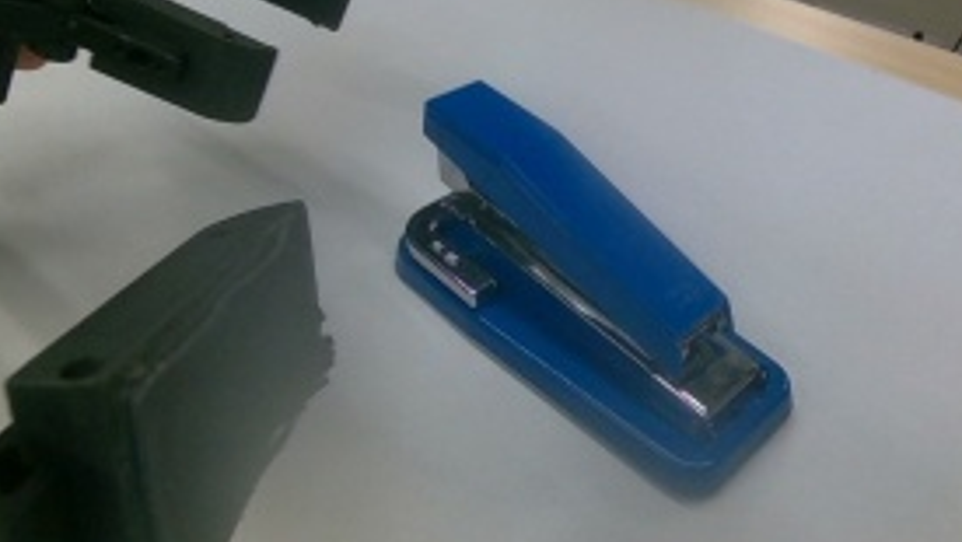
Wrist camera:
### How about the stapler located at column 536, row 257, does it exceed 0.1 metres across?
Nope.

### Measure the stapler located at column 536, row 257 for me, longest side.
The length of the stapler located at column 536, row 257 is about 0.127 metres.

